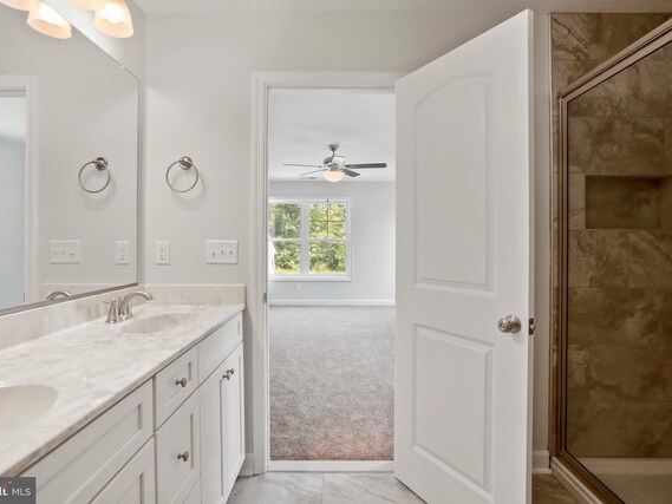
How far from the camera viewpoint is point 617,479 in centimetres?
169

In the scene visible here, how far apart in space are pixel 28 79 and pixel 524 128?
1.82 metres

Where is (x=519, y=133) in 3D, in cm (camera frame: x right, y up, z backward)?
(71, 46, -128)

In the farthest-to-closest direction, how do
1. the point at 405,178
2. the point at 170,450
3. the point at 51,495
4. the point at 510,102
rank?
1. the point at 405,178
2. the point at 510,102
3. the point at 170,450
4. the point at 51,495

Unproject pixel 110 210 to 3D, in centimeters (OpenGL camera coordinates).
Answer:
(-110, 20, -158)

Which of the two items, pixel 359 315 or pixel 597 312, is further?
pixel 359 315

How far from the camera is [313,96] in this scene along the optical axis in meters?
2.92

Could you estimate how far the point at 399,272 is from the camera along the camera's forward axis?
5.68 ft

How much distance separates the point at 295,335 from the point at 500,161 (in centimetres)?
385

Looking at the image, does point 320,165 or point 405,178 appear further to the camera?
point 320,165

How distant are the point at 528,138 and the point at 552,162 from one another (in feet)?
2.46

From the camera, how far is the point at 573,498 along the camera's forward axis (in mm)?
1644

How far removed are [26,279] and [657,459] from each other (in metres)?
3.02

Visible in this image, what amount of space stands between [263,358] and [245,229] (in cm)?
72

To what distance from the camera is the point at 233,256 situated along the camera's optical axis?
1823 mm

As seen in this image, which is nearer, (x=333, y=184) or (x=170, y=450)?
(x=170, y=450)

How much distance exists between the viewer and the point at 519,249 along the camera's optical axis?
50.3 inches

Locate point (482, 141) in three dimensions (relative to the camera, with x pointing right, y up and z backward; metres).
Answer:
(0.62, 0.47, -1.40)

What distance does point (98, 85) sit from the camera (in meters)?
1.50

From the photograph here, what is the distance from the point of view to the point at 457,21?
1.83m

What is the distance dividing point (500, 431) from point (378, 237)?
566 centimetres

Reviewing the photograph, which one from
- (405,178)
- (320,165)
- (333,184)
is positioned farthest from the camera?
(333,184)

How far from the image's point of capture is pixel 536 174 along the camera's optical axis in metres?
1.84
